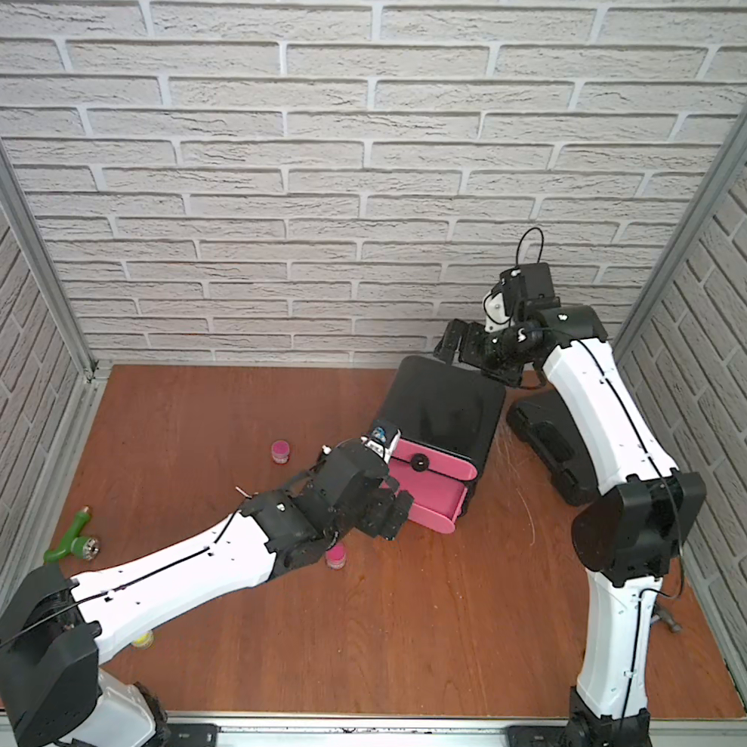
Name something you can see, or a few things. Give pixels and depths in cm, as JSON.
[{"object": "green flashlight", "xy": [74, 544], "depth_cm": 92.4}]
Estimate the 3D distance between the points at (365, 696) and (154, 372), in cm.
79.6
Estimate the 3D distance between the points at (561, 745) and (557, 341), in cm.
55.1
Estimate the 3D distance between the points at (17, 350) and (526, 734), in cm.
103.8
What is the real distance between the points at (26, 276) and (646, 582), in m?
1.099
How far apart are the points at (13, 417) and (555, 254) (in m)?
1.052
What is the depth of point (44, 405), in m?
1.098
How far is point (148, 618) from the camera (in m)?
0.463
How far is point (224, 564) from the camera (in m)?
0.509
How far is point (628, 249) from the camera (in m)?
1.042
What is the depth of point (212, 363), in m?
1.263
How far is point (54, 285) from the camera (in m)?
1.086
